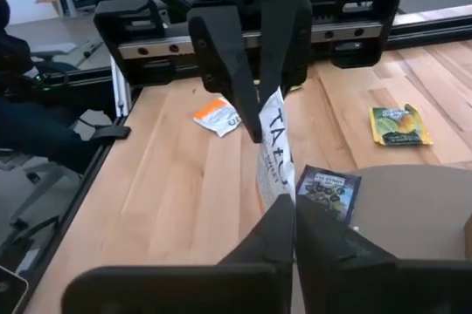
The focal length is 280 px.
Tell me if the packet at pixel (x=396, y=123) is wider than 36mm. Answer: Yes.
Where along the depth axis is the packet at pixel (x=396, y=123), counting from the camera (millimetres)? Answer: 368mm.
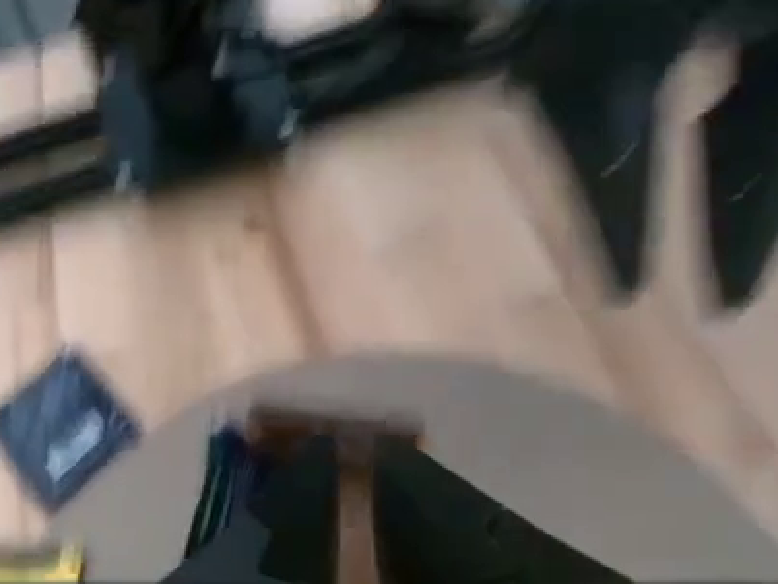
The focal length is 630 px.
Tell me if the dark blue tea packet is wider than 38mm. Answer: Yes.
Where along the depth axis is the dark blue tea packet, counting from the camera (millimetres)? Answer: 330mm.
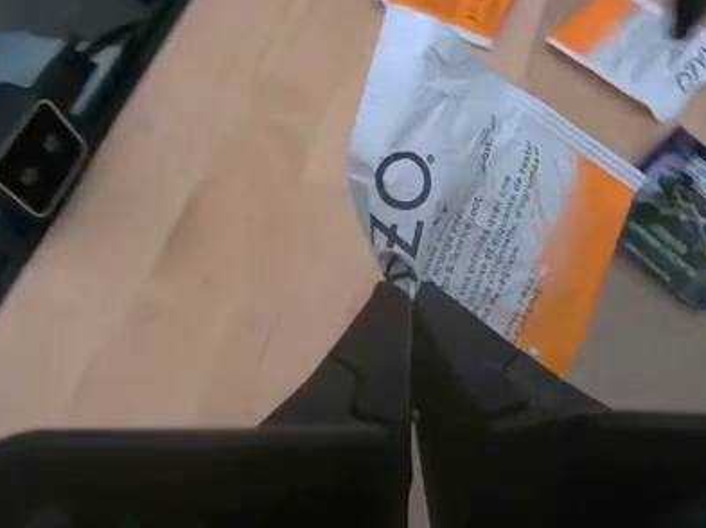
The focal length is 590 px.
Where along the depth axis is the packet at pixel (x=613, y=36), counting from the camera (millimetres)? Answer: 322mm.
